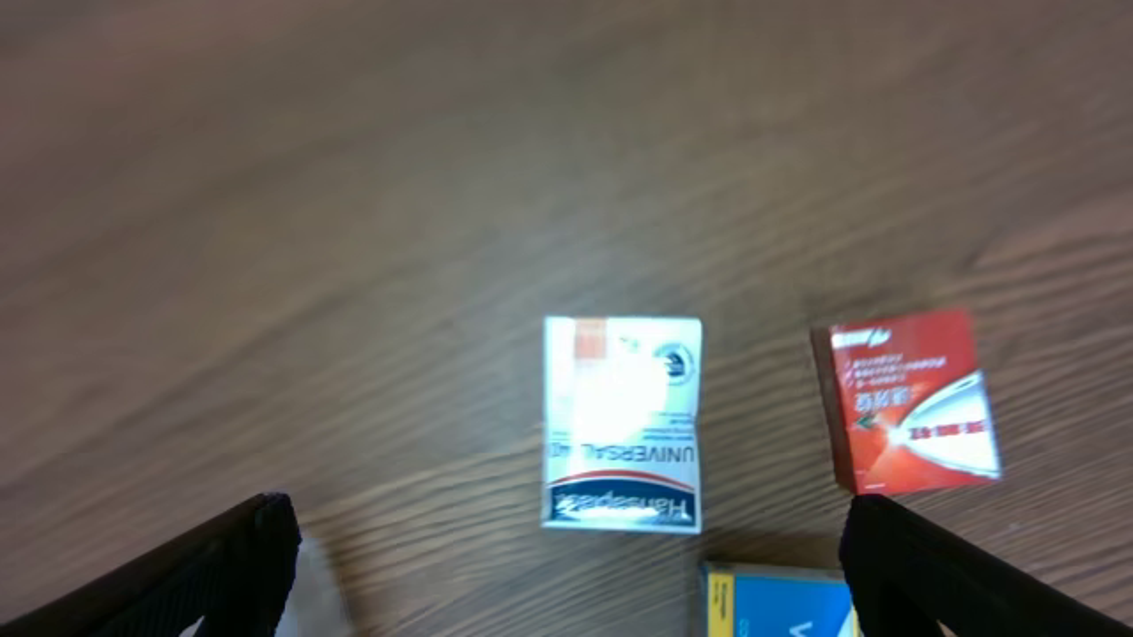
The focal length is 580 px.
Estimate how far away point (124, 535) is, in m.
0.345
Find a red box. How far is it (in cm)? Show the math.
Position in the image: (898, 372)
Opposite edges: (892, 319), (921, 488)
Apparent size = √((921 - 892)² + (488 - 319)²) = 171 px
Physical size ≈ 8.5 cm
Distance from the camera = focal length × physical size / apparent size = 580 × 8.5 / 171 = 28.8 cm
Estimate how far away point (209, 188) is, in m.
0.366
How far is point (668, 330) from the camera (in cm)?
29.4
